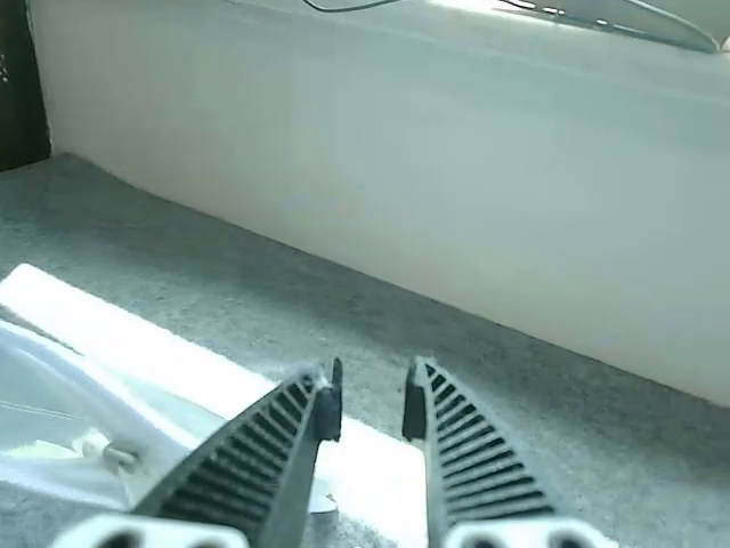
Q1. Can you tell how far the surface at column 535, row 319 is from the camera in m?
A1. That's 0.487 metres.

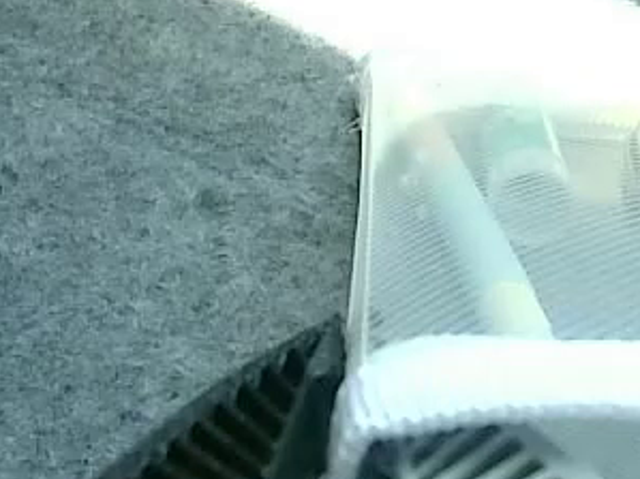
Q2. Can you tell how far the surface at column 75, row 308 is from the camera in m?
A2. That's 0.270 metres.

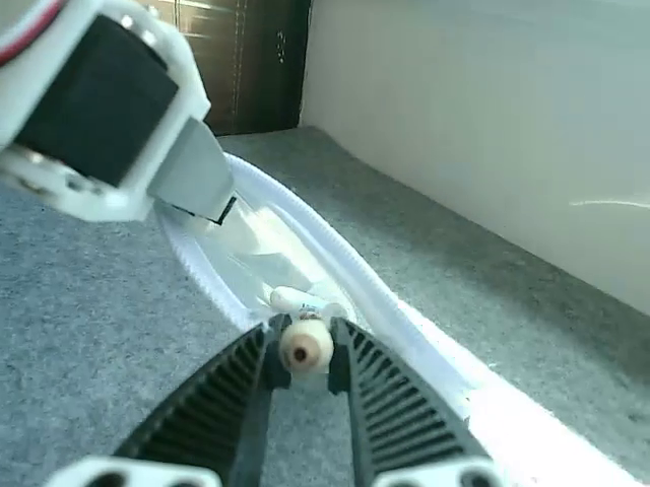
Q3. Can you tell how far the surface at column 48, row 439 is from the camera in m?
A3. That's 0.237 metres.

